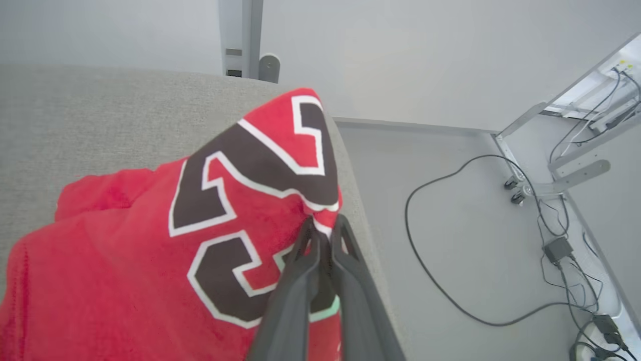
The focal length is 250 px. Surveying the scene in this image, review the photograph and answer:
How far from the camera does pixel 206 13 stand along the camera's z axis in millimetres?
395

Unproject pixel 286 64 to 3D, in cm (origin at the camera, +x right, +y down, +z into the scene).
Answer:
(-7.5, -25.9, 55.8)

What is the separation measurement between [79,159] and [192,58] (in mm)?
306

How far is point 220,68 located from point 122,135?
0.294 metres

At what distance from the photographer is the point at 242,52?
493 mm

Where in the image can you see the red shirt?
[125, 261]

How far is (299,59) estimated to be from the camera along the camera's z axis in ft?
1.823

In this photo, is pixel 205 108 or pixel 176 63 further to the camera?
pixel 176 63

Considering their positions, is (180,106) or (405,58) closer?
(180,106)

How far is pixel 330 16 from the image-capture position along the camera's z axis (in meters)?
0.486

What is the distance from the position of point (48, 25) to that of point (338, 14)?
1.559 feet

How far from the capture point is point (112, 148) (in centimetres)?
24.1

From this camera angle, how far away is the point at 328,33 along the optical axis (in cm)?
51.4

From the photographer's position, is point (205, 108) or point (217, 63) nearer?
point (205, 108)

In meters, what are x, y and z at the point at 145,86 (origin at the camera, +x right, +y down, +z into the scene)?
(-0.212, -0.114, 0.297)

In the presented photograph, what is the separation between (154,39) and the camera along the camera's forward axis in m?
0.407

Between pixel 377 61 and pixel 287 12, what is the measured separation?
235mm

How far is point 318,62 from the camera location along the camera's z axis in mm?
568
